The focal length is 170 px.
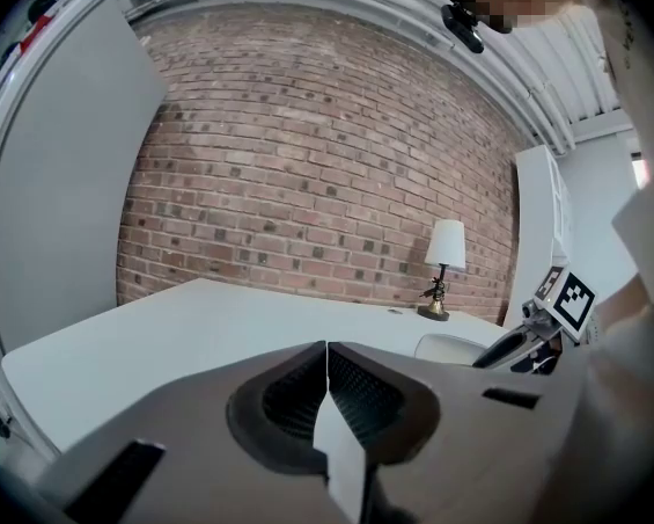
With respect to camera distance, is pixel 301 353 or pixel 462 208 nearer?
pixel 301 353

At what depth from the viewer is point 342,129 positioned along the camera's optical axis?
59.6cm

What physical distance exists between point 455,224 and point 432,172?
0.31 meters

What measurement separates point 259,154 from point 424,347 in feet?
2.41

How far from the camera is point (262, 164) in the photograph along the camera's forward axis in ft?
1.81

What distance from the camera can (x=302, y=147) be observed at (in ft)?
1.89

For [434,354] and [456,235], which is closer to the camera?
[434,354]

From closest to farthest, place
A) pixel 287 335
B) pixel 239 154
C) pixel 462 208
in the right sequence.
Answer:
pixel 287 335
pixel 239 154
pixel 462 208

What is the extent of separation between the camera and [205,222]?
53.1 cm

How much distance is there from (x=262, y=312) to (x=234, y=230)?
32.6cm

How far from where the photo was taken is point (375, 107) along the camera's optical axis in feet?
2.01

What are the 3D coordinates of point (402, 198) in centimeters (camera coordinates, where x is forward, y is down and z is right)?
(67.5, -26.3, 31.5)

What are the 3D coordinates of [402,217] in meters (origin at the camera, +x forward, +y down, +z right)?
(0.682, -0.184, 0.312)

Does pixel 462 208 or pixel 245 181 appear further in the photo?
pixel 462 208

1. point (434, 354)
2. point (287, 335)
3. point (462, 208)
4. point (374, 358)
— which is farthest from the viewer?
point (462, 208)

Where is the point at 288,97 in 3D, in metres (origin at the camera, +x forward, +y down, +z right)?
(0.539, -0.664, -0.151)

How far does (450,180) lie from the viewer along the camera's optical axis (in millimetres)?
723

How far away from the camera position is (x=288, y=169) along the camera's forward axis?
574mm

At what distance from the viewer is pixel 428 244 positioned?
722 mm

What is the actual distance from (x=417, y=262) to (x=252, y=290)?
0.67 meters

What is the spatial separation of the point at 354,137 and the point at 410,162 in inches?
10.65

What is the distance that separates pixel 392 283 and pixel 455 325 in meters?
0.29

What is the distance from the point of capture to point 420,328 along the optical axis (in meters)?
0.48
